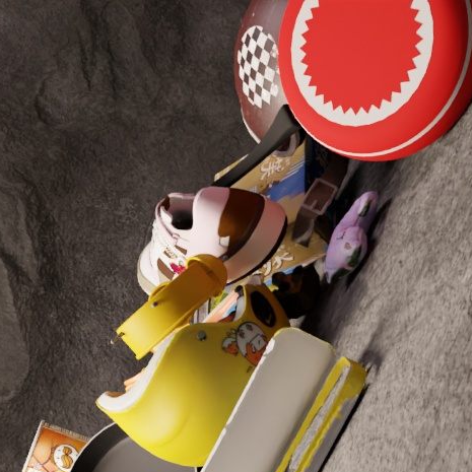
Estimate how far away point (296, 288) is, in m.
1.024
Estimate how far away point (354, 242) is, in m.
0.947
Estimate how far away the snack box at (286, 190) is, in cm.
119.4
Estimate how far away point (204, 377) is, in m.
0.925
